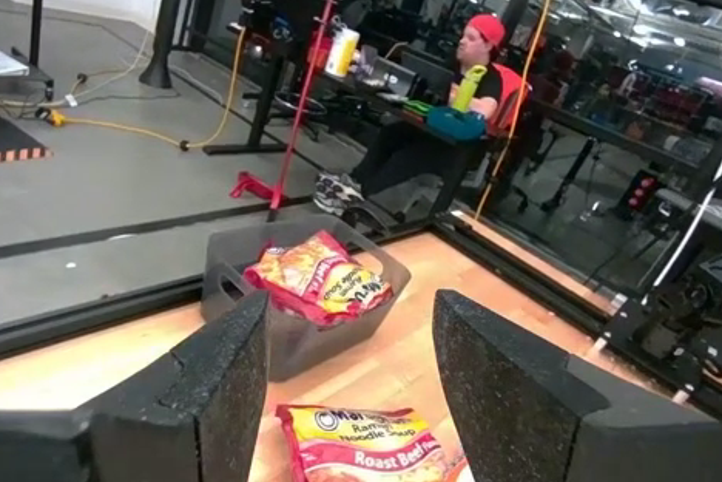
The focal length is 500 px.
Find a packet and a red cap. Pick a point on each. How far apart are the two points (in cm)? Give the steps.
Packet: at (363, 453), depth ≈ 36.8 cm
Red cap: at (482, 22), depth ≈ 251.1 cm
Difference across the image ≈ 145.4 cm
Depth difference = 251.1 − 36.8 = 214.3 cm
Distance = √(difference across the image² + depth difference²) = √(145.4² + 214.3²) = 259.0 cm
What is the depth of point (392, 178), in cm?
272.9
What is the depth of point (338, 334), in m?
0.48
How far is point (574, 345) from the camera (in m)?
0.68
